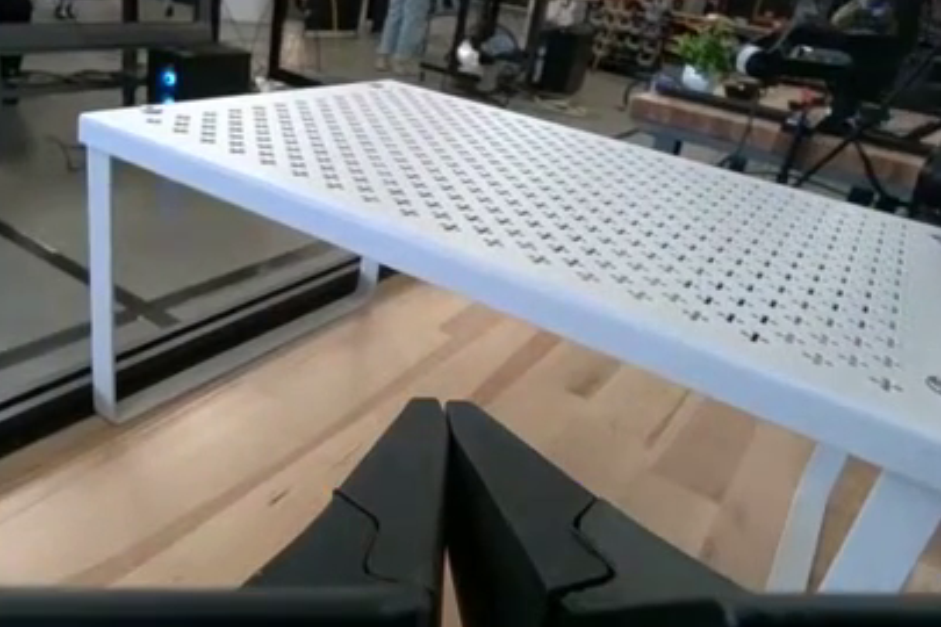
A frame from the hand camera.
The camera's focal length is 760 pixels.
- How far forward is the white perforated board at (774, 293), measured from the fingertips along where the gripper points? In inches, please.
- About 4.9 in
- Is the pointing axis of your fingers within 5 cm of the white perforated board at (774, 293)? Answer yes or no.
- No
